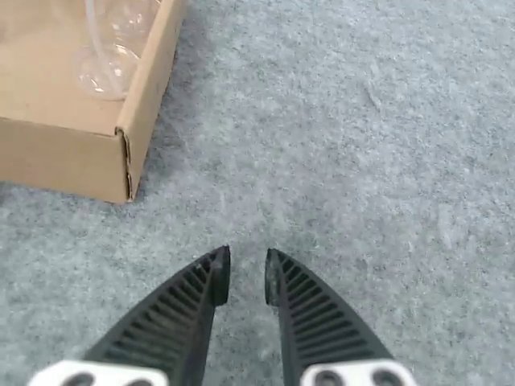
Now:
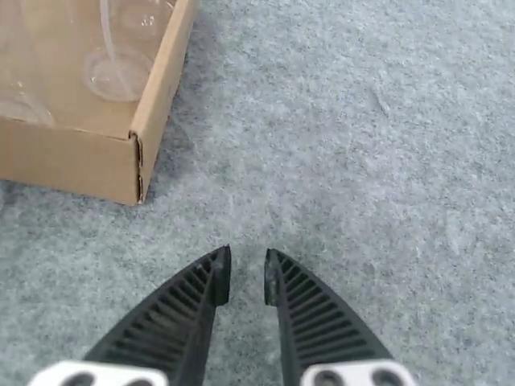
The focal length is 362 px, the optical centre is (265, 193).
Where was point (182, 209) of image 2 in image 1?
[173, 207]
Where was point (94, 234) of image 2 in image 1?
[84, 233]
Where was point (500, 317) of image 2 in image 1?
[493, 309]
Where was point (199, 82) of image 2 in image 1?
[190, 79]
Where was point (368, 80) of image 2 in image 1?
[359, 75]
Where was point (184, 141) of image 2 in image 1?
[174, 139]
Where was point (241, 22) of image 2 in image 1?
[230, 18]
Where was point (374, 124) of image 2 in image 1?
[366, 119]
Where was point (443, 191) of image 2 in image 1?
[435, 185]
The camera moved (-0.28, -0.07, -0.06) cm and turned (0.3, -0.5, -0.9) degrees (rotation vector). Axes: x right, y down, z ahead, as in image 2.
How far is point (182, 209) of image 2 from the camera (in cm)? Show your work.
In image 1: (173, 207)
Lens distortion: small
With the camera's turn undone = (173, 207) rotated by (-0.3, 0.5, 0.9) degrees = (176, 207)
Shift in x = 176 - 182 = -6 px, too small to triangulate
Estimated depth ≈ 17.1 cm
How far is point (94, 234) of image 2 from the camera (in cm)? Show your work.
In image 1: (84, 233)
Lens distortion: small
With the camera's turn undone = (84, 233) rotated by (-0.3, 0.5, 0.9) degrees = (87, 232)
Shift in x = 87 - 94 = -7 px, too small to triangulate
Estimated depth ≈ 15.8 cm
